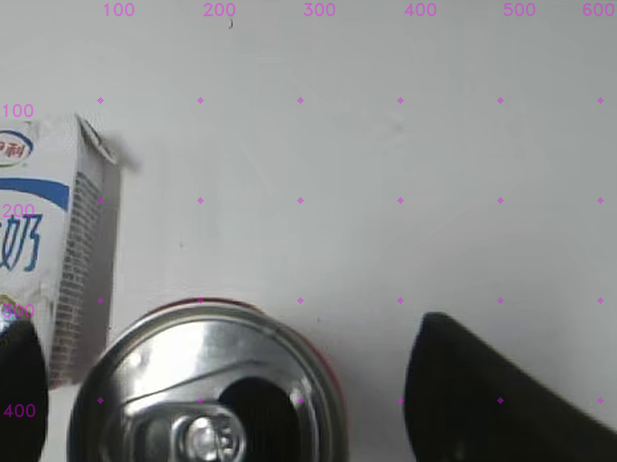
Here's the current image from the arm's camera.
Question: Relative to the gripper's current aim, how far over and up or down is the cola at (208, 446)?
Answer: 0.4 cm to the left, 1.3 cm down

